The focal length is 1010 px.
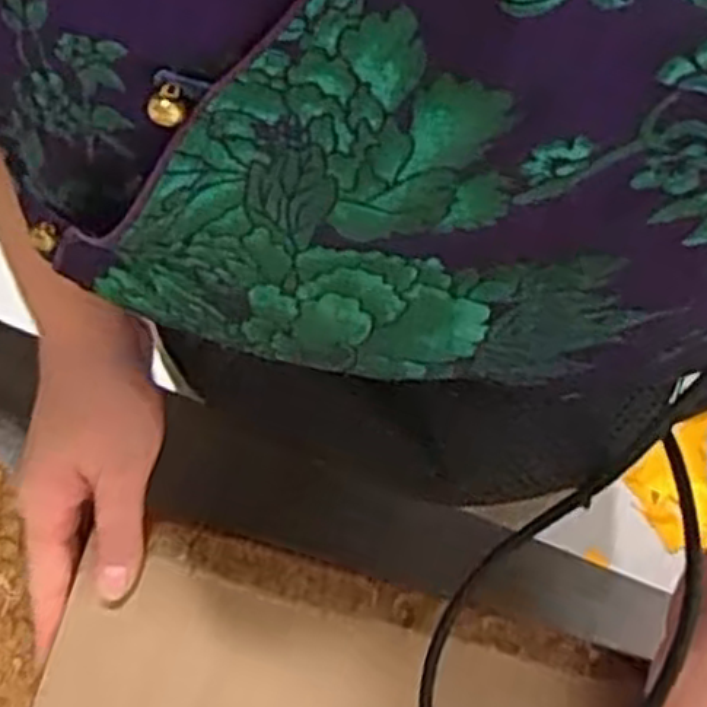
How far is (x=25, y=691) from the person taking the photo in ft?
1.98

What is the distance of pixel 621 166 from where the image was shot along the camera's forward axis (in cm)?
22.4

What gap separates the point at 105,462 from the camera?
437 millimetres

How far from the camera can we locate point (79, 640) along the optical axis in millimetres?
457

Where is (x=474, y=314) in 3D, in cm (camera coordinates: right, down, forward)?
(3.4, -1.2, 29.3)

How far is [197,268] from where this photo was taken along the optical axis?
0.962ft

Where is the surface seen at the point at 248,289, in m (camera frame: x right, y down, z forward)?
(-0.032, -0.020, 0.301)

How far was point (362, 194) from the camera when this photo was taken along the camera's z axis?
0.25 m

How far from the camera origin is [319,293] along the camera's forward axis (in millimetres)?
301

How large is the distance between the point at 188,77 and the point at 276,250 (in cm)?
6.4

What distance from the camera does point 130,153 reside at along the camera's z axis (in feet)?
0.84

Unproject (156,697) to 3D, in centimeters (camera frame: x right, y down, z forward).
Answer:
(-8.7, 15.0, 45.4)

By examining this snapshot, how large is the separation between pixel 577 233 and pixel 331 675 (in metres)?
0.27

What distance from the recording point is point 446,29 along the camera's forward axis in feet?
0.68

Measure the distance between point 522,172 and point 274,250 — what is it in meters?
0.08
